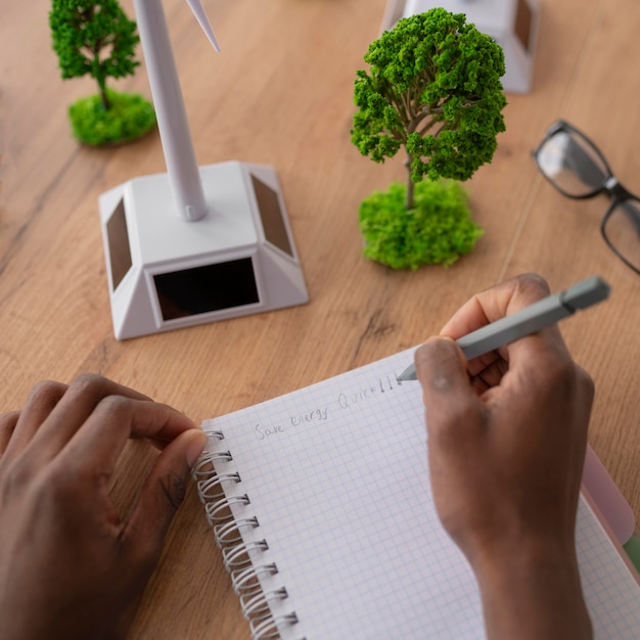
The gray stylus pen near (x=527, y=321) is roughly 13mm across.
Edge to edge, the eyeglass lens near (x=572, y=164) spans 51mm.
Of the eyeglass lens near (x=572, y=164) and the gray stylus pen near (x=527, y=321), the one sitting further away is the eyeglass lens.
